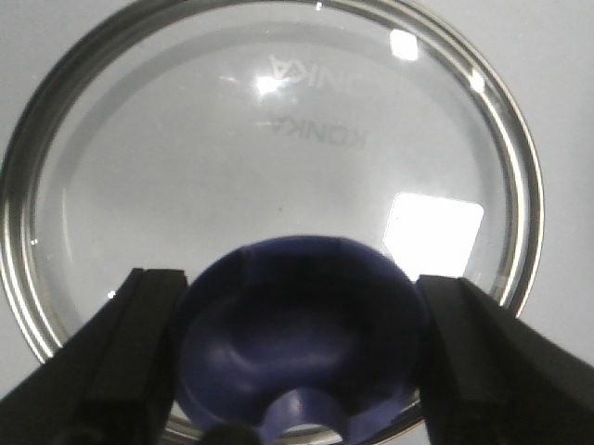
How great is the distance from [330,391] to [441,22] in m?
0.108

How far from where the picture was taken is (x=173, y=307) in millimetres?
95

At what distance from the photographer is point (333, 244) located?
0.306 feet

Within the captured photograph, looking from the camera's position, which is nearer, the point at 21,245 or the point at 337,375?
the point at 337,375

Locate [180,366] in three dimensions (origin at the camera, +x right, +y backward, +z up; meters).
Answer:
(-0.024, -0.095, -0.034)

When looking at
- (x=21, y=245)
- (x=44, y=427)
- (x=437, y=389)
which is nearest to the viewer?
(x=44, y=427)

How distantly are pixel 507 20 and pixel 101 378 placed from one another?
0.475 feet

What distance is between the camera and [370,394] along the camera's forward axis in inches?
3.85

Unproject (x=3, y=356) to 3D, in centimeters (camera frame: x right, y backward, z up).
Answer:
(-10.6, -16.5, -5.6)

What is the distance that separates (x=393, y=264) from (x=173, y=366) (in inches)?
1.99

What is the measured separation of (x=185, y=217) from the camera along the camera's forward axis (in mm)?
155

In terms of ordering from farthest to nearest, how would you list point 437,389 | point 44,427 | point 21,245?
point 21,245 > point 437,389 > point 44,427

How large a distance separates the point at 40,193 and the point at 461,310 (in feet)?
0.425

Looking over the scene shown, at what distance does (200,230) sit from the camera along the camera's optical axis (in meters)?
0.157

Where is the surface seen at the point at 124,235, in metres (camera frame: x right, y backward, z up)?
(-0.058, -0.154, -0.011)

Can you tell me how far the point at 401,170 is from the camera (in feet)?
0.509

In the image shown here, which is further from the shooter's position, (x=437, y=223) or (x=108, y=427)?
(x=437, y=223)

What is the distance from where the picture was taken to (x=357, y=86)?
14.4cm

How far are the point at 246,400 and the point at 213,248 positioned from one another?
0.069m

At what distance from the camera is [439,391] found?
3.39 inches

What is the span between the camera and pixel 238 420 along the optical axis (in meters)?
0.098

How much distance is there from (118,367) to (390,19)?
0.383ft

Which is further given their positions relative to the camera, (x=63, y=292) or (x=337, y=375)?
(x=63, y=292)
